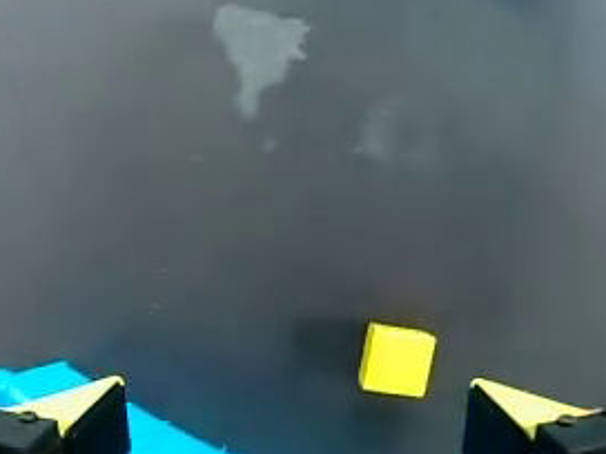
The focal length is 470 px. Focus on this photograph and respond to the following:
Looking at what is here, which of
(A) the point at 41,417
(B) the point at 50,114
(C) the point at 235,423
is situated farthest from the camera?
(B) the point at 50,114

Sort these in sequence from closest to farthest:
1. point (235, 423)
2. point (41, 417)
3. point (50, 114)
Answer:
point (41, 417), point (235, 423), point (50, 114)

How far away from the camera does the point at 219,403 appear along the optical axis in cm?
24.0

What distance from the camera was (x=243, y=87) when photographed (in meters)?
0.26

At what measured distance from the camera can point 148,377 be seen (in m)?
0.24

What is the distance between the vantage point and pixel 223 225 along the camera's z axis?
0.25 meters

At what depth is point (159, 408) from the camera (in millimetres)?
241

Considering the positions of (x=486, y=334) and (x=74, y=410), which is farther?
(x=486, y=334)

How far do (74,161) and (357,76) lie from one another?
0.579 ft

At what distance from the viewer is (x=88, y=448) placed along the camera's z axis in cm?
8.3

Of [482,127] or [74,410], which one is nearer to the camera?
[74,410]

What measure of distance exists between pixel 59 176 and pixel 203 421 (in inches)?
6.64

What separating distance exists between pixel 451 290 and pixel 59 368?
220mm

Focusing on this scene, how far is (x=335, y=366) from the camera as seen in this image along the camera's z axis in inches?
9.48

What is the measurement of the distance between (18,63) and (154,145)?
0.13 meters

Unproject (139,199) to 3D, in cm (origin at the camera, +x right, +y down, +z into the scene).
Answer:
(-9.3, -1.6, 25.5)

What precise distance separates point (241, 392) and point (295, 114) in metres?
0.16

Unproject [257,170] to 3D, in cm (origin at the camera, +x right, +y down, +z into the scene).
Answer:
(-2.5, -3.1, 25.4)

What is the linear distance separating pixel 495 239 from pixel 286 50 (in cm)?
16.2

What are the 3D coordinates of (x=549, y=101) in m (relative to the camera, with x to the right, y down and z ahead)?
(0.151, -0.076, 0.253)

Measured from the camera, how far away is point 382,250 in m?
0.25

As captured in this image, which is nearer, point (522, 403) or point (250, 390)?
point (522, 403)

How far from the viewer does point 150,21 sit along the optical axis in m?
0.27
